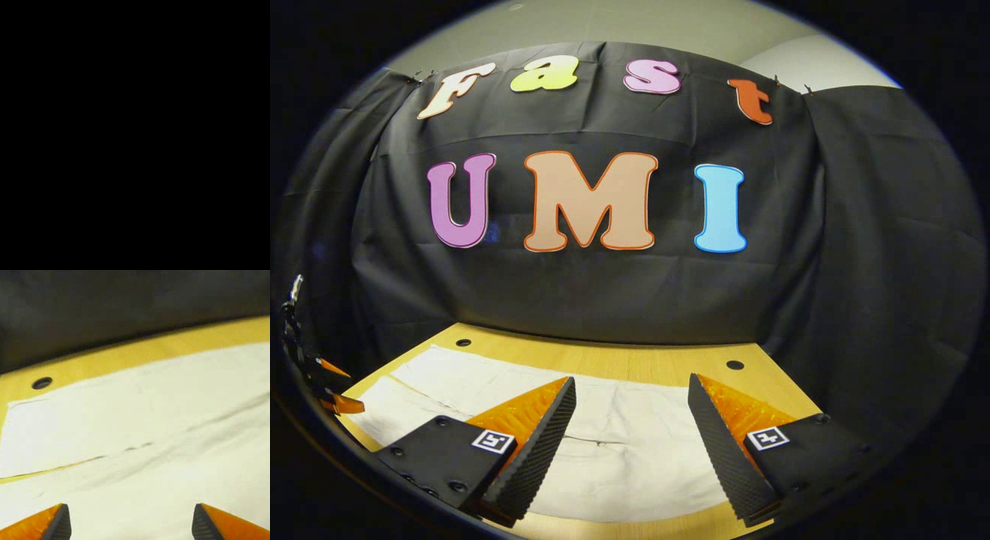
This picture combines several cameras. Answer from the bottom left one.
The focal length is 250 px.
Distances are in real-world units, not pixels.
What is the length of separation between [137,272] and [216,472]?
1.854ft

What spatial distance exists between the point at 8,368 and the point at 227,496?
0.625 metres

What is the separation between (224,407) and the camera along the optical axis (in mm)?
367

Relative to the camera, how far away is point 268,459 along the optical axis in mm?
271

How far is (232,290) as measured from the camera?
25.05 inches

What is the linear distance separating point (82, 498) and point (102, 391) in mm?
241

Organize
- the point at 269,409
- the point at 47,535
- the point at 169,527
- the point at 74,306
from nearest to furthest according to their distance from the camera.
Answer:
the point at 47,535 → the point at 169,527 → the point at 269,409 → the point at 74,306

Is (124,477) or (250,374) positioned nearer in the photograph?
(124,477)

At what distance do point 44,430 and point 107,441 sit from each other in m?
0.120

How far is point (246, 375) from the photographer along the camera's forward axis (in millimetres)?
437

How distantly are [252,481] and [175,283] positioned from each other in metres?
0.589

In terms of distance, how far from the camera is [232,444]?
0.304 meters

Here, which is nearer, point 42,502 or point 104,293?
point 42,502

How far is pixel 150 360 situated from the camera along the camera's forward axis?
545 mm

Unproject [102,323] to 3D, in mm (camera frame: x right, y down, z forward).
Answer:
(-85, -246, 617)

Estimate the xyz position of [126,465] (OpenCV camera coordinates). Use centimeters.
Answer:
(-1.1, 8.7, 30.5)

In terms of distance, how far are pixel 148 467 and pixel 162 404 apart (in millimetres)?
137

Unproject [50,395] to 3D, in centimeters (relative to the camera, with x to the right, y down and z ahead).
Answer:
(-17.3, -2.2, 48.3)

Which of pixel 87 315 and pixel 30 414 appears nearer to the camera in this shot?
pixel 30 414

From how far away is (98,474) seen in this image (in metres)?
0.298

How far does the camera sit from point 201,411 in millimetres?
368

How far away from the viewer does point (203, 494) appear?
0.252 meters

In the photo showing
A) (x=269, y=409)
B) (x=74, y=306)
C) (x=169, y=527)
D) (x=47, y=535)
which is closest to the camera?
(x=47, y=535)
